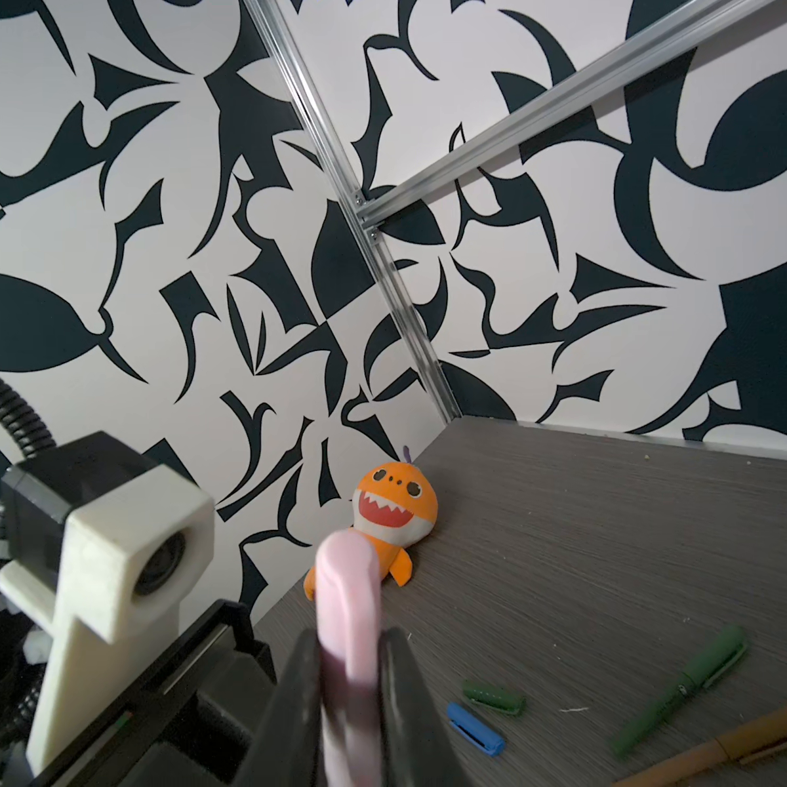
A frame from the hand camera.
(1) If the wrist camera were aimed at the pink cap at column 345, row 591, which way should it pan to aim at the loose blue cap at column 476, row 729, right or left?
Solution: Right
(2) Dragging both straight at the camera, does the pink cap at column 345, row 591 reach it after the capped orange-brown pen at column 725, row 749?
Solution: No
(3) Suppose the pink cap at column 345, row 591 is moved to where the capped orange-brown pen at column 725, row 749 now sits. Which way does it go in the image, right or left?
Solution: Right
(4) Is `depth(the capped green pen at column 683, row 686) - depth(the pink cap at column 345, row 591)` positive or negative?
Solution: Positive
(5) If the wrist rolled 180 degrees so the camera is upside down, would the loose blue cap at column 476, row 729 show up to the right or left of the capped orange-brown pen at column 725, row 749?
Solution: Right
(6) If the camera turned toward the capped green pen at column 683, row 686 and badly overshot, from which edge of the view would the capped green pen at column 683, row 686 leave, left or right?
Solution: Left
